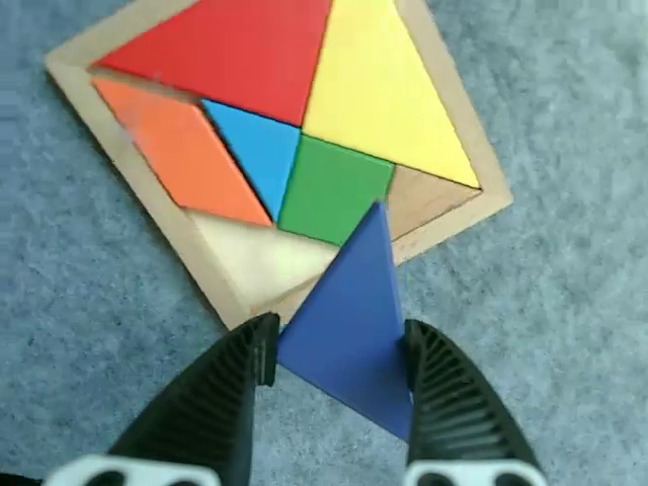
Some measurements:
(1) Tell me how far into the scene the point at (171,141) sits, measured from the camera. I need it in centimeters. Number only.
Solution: 15.8
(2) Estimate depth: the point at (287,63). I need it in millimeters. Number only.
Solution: 154
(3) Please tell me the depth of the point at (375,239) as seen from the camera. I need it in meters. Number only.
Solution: 0.119
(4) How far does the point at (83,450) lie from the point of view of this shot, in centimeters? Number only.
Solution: 19.0
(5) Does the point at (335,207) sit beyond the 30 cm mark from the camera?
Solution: No.
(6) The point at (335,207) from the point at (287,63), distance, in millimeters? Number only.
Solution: 52
